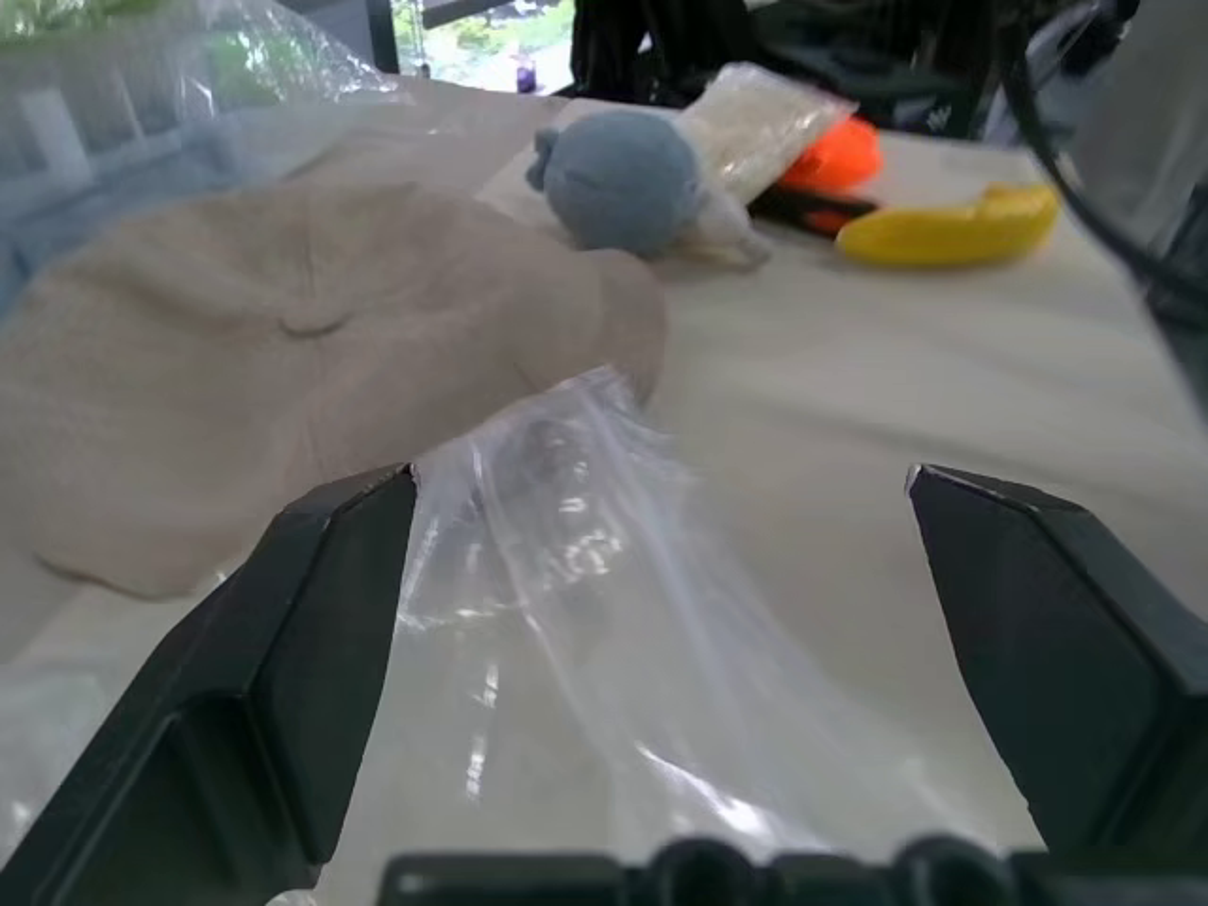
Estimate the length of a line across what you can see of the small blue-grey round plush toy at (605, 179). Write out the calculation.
Physical span: about 9.6 cm
Edge pixels: (531, 169), (703, 193)
Span in the image = sqrt((703 - 531)^2 + (193 - 169)^2) = 174 px
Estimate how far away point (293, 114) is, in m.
0.44
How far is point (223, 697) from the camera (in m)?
0.06
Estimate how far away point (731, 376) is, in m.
0.32
